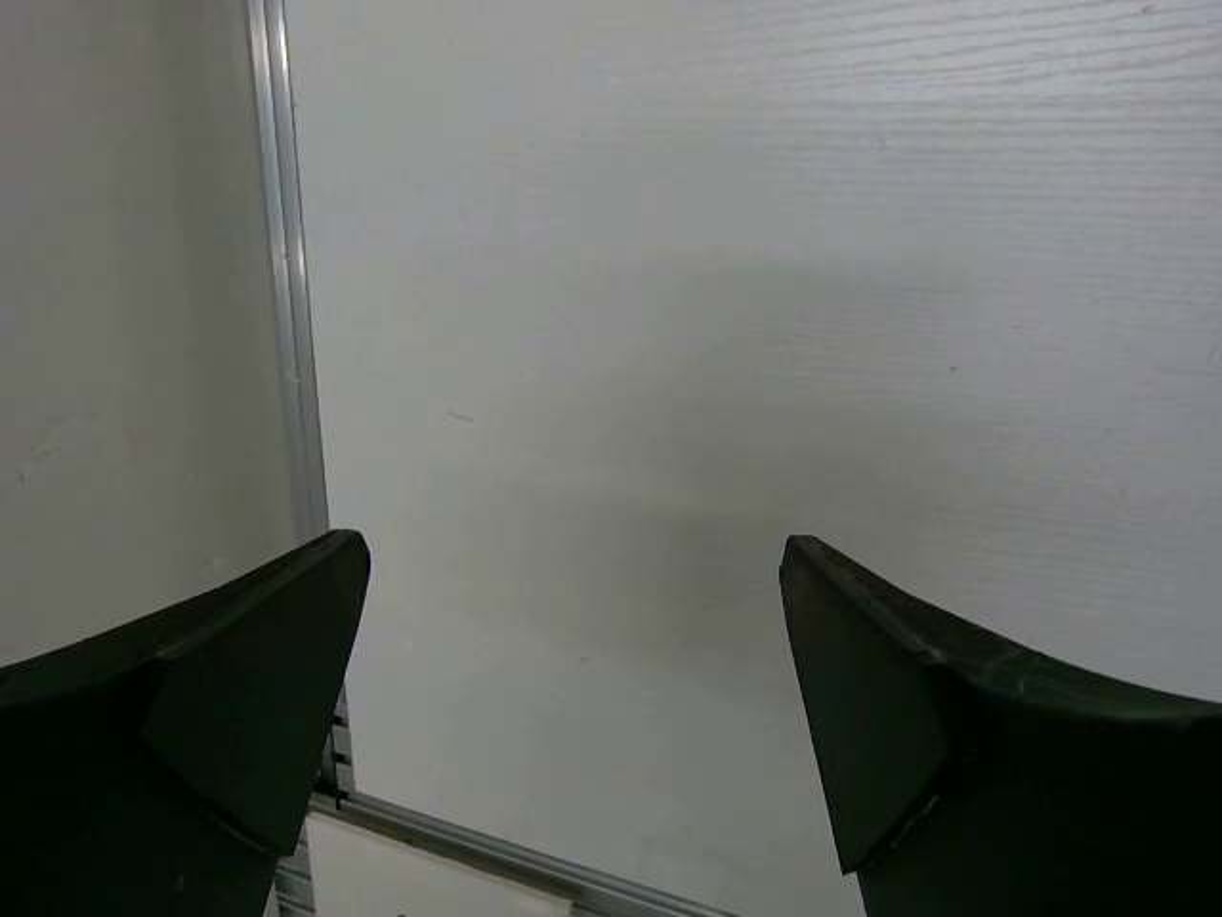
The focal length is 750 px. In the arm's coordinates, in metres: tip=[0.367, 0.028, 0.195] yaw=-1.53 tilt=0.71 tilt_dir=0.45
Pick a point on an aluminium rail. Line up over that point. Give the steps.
Aluminium rail: at (289, 285)
Spot straight below the gripper: (729, 404)
Offset right in the picture ≈ -0.238 m
Offset up in the picture ≈ 0.050 m
Picture right, in the arm's axes = (cos(yaw), sin(yaw)) = (cos(-1.53), sin(-1.53)) = (0.041, -0.999)
Picture up, in the arm's axes = (-sin(yaw), cos(yaw)) = (0.999, 0.041)
Move = offset right * picture right + offset up * picture up = -0.238 * (0.041, -0.999) + 0.050 * (0.999, 0.041) = (0.040, 0.240) m
Goal = tip + move = (0.367, 0.028) + (0.040, 0.240) = (0.407, 0.268) m
Length of the move = sqrt(0.040^2 + 0.240^2) = 0.243 m
Already lined up (within 0.02 m)? 0.243 >= 0.02, so no
